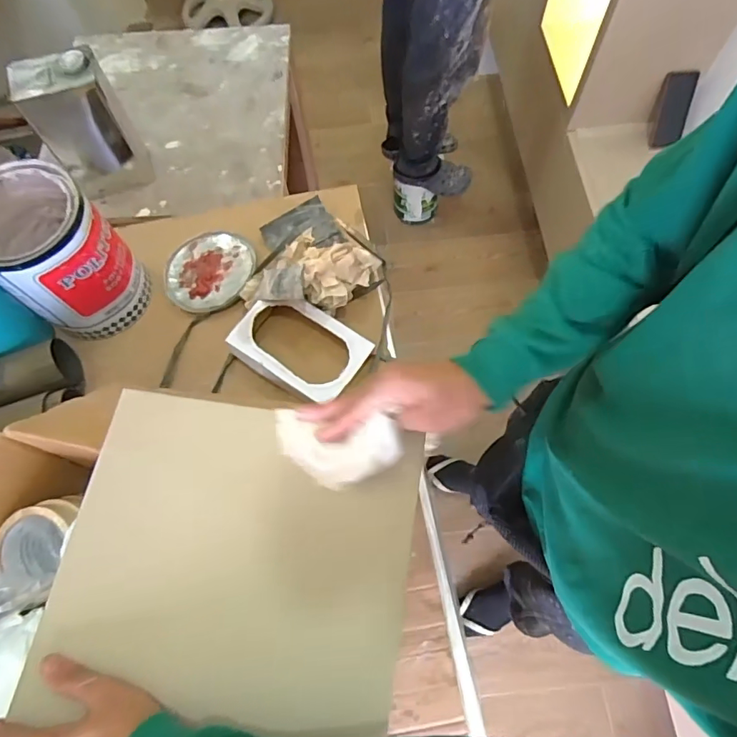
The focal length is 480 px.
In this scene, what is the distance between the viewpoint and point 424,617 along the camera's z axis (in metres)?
0.594

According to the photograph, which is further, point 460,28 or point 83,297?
point 460,28

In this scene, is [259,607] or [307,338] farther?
[307,338]

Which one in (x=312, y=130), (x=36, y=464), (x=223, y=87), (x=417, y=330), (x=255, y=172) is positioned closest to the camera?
(x=36, y=464)

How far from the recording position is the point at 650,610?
1.022 ft

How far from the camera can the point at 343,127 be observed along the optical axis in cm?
193.9

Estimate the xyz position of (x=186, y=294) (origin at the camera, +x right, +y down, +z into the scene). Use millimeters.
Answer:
(-294, -120, 790)

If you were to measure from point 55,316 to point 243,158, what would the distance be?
0.548 metres

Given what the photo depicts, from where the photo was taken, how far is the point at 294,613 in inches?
16.92

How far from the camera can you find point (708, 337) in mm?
269

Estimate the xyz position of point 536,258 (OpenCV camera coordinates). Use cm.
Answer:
(58.0, -37.8, 166.3)

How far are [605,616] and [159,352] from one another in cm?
72.2

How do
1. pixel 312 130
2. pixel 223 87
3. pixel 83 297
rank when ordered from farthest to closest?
pixel 312 130 → pixel 223 87 → pixel 83 297

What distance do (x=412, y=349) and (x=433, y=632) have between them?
1017mm

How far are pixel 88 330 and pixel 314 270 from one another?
37.2 cm

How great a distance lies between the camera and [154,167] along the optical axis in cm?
112.0

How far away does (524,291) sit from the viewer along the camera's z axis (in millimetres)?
1590

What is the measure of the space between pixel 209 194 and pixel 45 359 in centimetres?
56.9

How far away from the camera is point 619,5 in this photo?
106.2 centimetres

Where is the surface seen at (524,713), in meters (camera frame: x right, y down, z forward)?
(0.382, 0.844, 1.150)

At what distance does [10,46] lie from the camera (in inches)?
66.91

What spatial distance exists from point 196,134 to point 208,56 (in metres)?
0.256

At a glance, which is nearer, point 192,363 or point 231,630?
point 231,630
